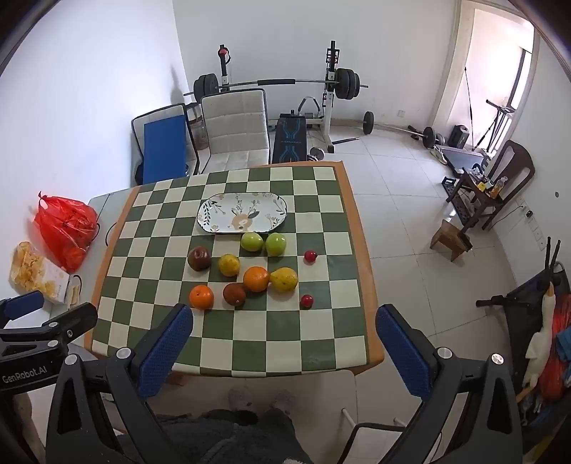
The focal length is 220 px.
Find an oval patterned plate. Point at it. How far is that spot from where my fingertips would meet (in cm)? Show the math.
Where the fingertips would meet: at (285, 302), depth ≈ 12.9 cm
Oval patterned plate: at (242, 213), depth ≈ 66.6 cm
Ahead = object depth − fingertip depth = 66.6 − 12.9 = 53.7 cm
Right of the fingertips ≈ -12.8 cm
Down from the fingertips ≈ -12.5 cm
Straight-line distance = √(ahead² + right² + down²) = √(53.7² + (-12.8)² + (-12.5)²) = 56.6 cm
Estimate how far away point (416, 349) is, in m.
0.07
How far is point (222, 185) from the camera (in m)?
0.75
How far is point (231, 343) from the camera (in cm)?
47.0
